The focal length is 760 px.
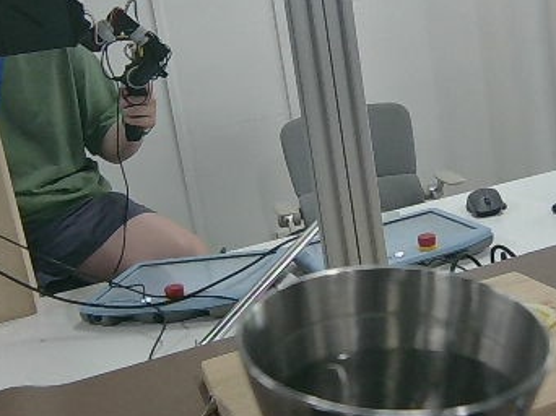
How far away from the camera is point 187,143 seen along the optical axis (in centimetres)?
268.5

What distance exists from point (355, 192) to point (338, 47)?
14.4 cm

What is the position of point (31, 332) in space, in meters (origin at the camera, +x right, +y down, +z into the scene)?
(-0.386, 0.195, 1.224)

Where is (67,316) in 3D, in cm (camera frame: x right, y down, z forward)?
(-34.1, 17.5, 126.4)

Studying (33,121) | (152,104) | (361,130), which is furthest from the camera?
(33,121)

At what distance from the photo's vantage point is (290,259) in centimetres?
118.8

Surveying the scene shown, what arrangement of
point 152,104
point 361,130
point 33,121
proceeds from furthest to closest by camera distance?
1. point 33,121
2. point 152,104
3. point 361,130

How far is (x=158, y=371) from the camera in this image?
72.3 cm

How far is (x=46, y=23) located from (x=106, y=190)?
57.8 cm

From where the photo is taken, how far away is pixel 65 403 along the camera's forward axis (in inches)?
27.14

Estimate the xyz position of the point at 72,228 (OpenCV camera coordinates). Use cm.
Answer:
(-43.0, 4.2, 162.0)

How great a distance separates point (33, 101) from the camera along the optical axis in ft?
5.480

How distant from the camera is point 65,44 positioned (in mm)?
1254

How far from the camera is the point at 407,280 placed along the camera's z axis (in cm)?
23.2

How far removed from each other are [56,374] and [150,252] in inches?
21.10

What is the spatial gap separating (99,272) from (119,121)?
0.335 m

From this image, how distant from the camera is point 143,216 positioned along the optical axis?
5.298 feet

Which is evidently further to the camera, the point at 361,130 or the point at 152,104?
the point at 152,104

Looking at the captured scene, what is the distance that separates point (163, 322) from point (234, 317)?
0.159 m

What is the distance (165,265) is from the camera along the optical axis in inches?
52.45

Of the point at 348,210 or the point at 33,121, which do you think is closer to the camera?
the point at 348,210

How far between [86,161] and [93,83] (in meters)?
0.180
